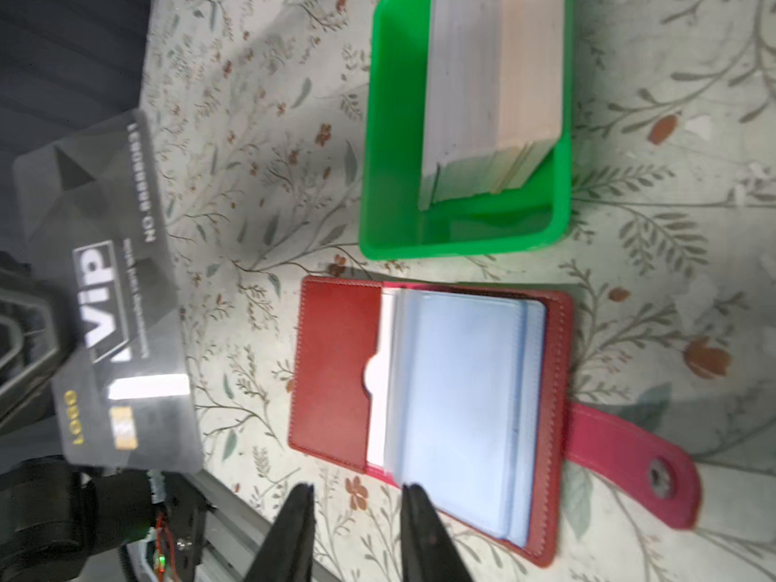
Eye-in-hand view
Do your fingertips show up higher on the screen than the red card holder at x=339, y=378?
No.
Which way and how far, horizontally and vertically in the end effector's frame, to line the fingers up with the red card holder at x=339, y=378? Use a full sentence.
The in-plane displacement from the gripper axis to the red card holder at x=339, y=378 amounts to 1.0 centimetres left and 6.4 centimetres down.
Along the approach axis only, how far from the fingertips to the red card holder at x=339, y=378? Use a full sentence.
The along-axis distance from the fingertips to the red card holder at x=339, y=378 works out to 12.3 centimetres.
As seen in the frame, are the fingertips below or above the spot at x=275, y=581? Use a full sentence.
In the frame, the fingertips are above the spot at x=275, y=581.
